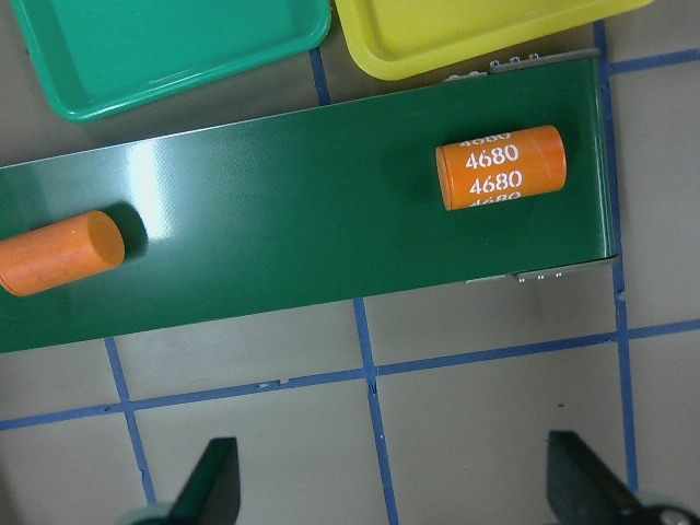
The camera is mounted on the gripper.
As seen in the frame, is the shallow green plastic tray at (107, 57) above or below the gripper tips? above
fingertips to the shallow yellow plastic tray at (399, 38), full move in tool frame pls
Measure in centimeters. right by 2.7; up by 21.6; forward by 29.5
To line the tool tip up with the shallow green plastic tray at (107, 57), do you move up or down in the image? up
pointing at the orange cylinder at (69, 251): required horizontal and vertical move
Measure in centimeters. left by 22.2; up by 4.2
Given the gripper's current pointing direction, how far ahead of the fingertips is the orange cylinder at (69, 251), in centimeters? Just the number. 22.1
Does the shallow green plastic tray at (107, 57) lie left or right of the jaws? left
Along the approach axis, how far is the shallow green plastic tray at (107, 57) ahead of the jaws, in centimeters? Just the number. 30.5
